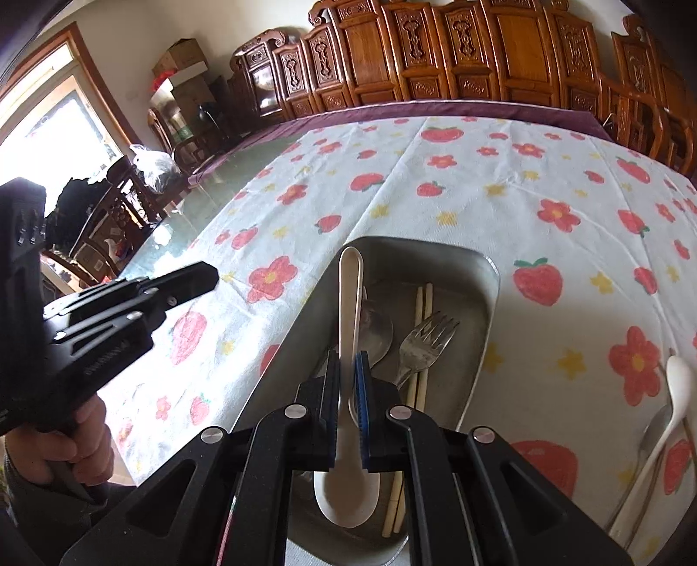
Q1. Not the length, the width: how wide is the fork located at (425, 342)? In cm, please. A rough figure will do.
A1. 3 cm.

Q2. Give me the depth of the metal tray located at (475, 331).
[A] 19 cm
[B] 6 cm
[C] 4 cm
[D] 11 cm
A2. [A]

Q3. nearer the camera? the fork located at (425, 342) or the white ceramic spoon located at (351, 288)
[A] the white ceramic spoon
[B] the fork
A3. [A]

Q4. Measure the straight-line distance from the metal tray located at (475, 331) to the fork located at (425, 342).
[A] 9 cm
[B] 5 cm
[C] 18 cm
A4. [B]

